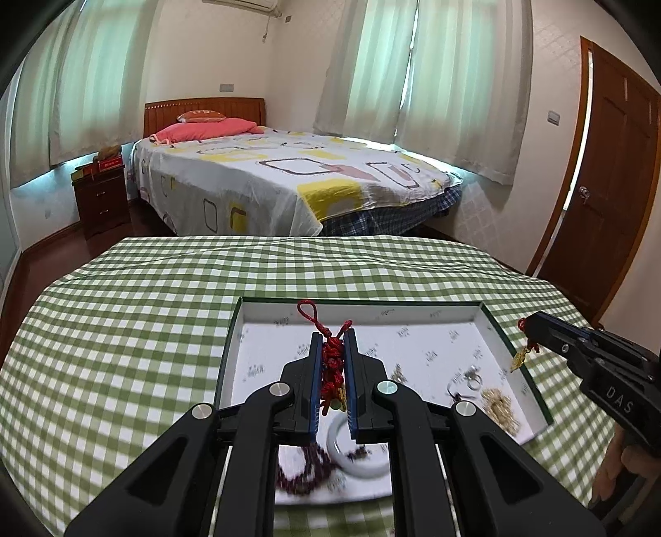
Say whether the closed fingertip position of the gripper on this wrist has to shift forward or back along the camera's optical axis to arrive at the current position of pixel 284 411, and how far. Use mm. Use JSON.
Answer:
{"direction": "back", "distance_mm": 62}

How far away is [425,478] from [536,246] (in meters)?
1.94

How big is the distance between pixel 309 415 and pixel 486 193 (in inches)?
72.92

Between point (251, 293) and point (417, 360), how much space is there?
0.23 meters

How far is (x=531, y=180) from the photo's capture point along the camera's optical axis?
120.9cm

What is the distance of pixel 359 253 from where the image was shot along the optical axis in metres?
0.49

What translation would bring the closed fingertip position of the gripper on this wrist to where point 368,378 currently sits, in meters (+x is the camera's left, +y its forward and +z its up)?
(-0.012, -0.048, -0.001)

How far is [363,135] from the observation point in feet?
5.70

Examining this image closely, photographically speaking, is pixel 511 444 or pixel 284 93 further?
pixel 284 93

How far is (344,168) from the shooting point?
821mm

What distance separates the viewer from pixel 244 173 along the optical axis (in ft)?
2.01

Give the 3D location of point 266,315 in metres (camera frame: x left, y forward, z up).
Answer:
(0.079, 0.290, -0.046)

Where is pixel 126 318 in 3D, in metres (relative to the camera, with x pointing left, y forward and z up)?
(0.277, 0.251, -0.056)

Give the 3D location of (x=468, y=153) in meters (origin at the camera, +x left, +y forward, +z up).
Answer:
(-0.893, 1.365, 0.816)

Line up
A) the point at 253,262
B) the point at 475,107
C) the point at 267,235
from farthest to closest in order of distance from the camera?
the point at 475,107, the point at 267,235, the point at 253,262

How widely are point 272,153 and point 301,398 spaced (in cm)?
101.9

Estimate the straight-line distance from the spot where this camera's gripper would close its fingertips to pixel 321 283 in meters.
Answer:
0.24

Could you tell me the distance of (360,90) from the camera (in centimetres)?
156.1

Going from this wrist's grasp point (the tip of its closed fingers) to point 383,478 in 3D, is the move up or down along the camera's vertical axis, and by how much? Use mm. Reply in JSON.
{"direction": "down", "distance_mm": 134}

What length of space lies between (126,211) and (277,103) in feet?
6.08

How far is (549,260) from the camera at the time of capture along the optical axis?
1.29 meters

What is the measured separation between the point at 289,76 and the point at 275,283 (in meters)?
2.65

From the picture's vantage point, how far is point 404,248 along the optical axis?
1.787 feet

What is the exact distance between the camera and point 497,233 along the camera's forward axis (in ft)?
4.95

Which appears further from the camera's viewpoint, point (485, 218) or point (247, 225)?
point (485, 218)

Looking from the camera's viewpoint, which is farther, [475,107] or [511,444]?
[475,107]

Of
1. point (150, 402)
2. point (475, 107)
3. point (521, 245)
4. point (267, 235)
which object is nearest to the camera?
point (150, 402)
